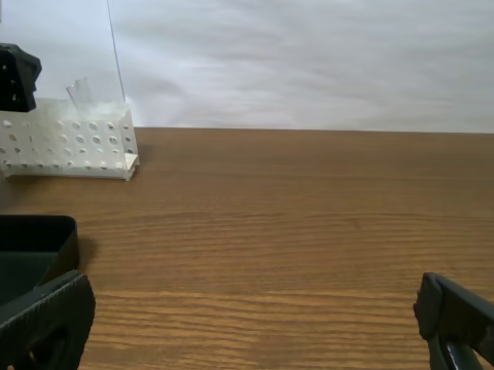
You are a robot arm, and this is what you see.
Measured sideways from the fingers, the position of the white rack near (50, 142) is 27.5 cm to the left.
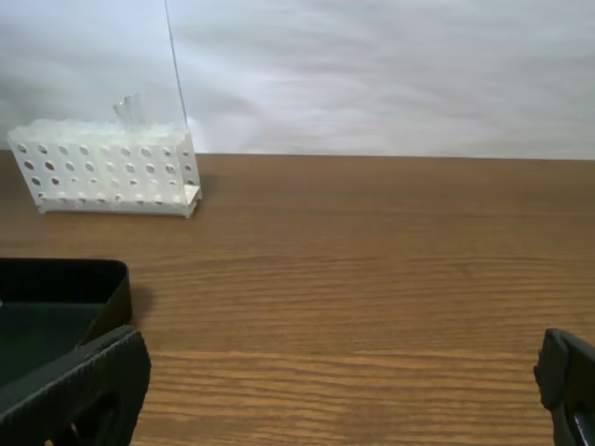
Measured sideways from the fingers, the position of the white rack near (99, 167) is 27.1 cm to the left.
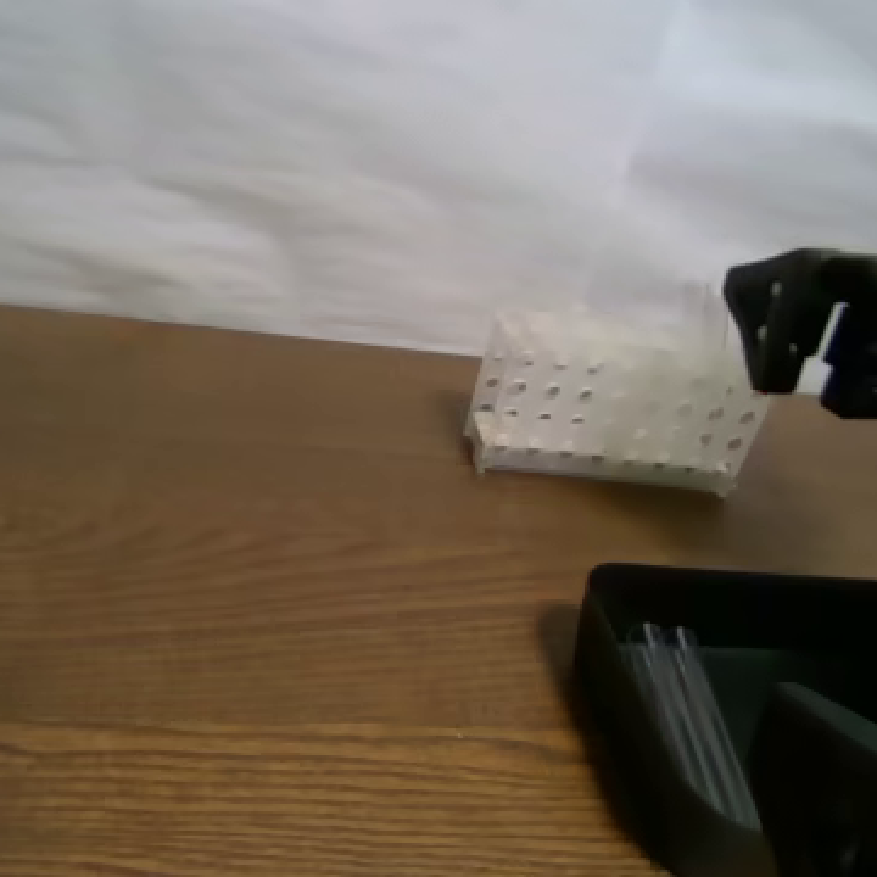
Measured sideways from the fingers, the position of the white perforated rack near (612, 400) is 13.2 cm to the right.
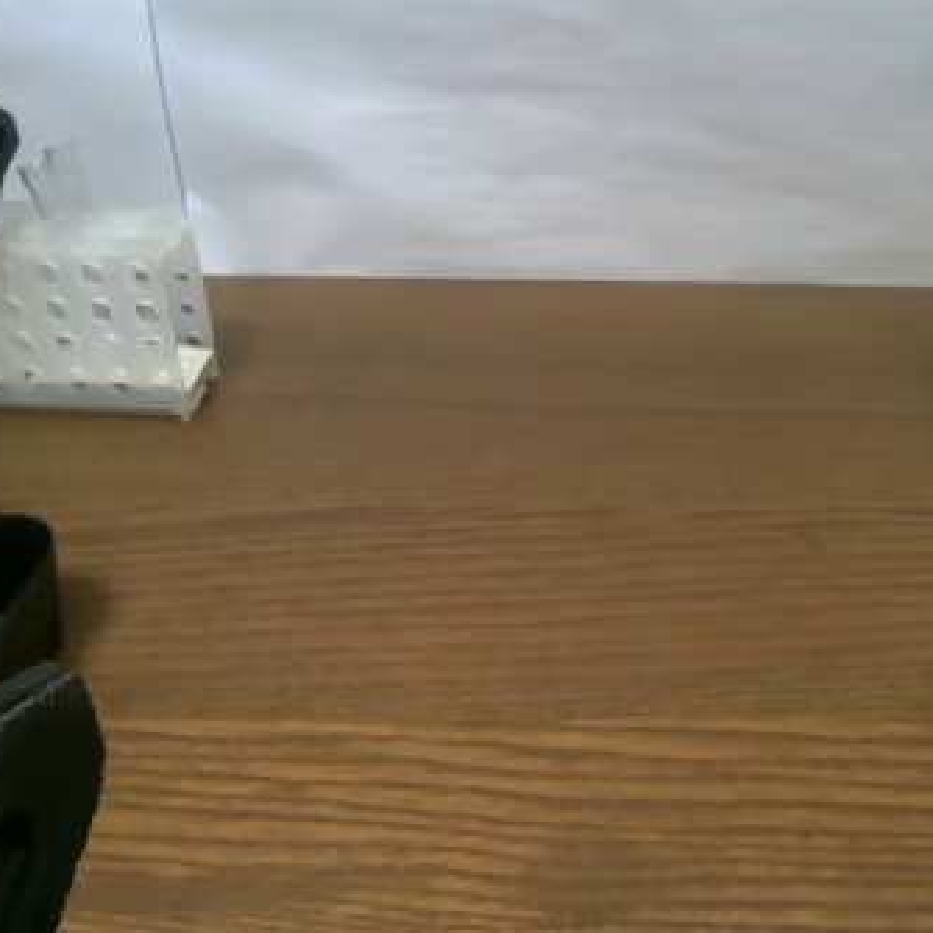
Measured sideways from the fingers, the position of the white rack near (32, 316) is 25.1 cm to the left.
